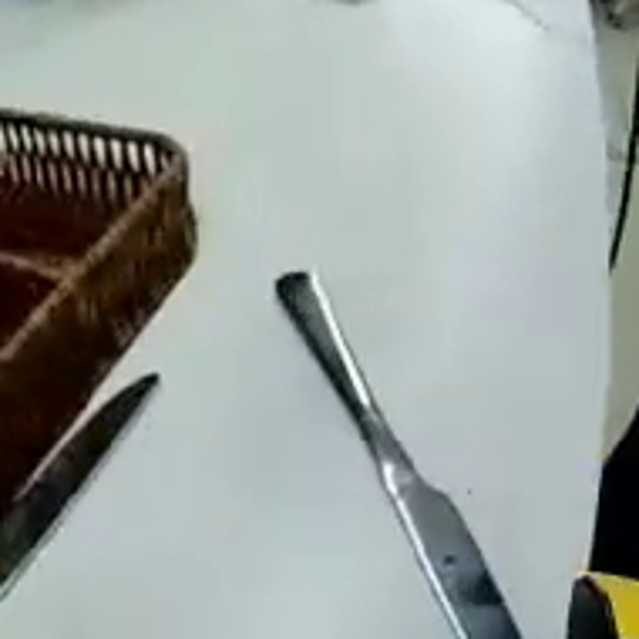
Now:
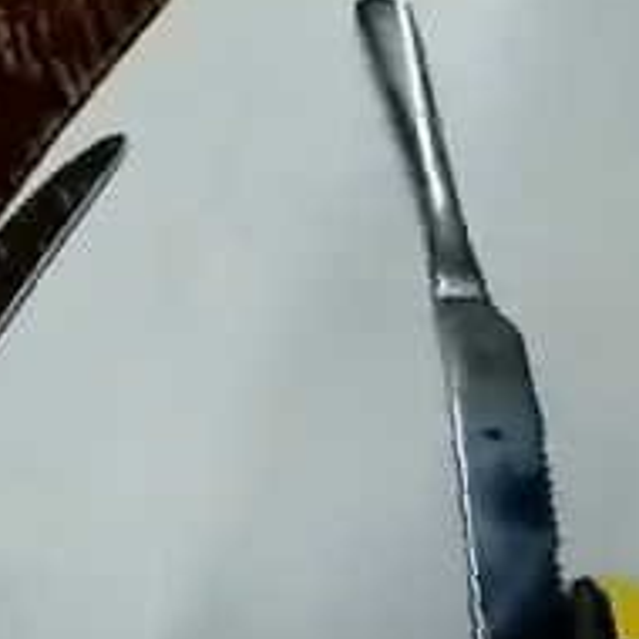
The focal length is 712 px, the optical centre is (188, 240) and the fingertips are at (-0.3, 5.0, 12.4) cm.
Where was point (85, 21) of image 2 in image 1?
[133, 289]
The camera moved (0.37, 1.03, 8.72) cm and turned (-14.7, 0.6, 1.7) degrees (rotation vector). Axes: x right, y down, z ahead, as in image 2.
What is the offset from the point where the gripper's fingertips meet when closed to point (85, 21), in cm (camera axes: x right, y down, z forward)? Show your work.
Same point in image 1: (133, 289)
Lens distortion: too large to triangulate
Depth by eye ≈ 19.2 cm
Right of the camera ≈ -2.9 cm
Down from the camera ≈ -6.1 cm
From the fingertips = (right, down, depth) - fingertips = (-2.9, -6.1, 19.2) - (-0.3, 5.0, 12.4) = (-2.6, -11.1, 6.8) cm
Between the fingers? no
